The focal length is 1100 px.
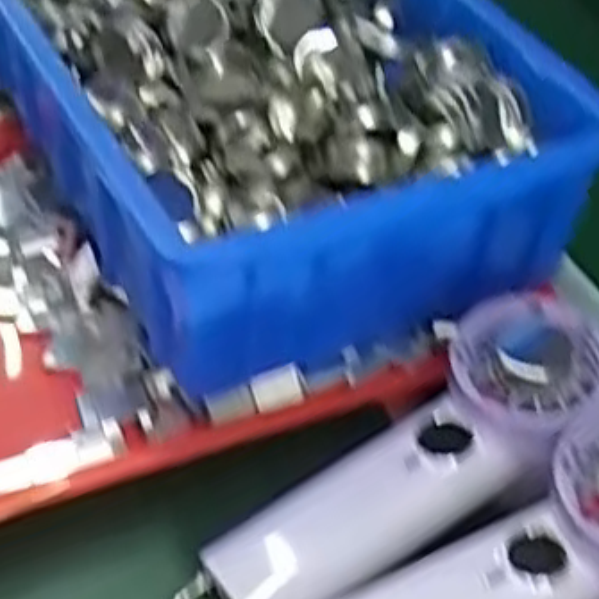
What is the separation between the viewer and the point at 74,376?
0.474 m

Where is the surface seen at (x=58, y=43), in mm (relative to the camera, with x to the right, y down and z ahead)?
(-105, -111, 475)

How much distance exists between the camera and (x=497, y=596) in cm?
37.4

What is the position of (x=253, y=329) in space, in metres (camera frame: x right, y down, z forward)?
(-0.018, 0.012, 0.420)

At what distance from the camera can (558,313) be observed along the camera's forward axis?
1.441 ft

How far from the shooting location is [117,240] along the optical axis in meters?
0.479

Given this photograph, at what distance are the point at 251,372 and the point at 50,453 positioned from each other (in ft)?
0.288

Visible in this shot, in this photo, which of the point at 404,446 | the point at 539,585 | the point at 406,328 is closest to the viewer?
the point at 539,585

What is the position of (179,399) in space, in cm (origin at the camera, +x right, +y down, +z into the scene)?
(-4.9, 4.1, 45.3)

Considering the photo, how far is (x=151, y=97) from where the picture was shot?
47.7cm

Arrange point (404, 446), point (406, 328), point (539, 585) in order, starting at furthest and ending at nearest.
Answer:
point (406, 328) > point (404, 446) > point (539, 585)

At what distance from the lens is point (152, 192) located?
17.56 inches

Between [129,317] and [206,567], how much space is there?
0.131m

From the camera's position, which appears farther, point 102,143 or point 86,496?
point 102,143

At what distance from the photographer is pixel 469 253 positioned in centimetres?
44.3

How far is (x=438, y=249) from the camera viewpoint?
431mm

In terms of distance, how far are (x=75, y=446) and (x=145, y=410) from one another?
32 millimetres

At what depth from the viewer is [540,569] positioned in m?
0.379

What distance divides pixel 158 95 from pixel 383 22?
0.356 ft

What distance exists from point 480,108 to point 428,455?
156 mm

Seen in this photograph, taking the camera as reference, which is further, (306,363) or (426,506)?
(306,363)

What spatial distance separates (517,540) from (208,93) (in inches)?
9.01

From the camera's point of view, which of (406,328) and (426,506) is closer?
(426,506)
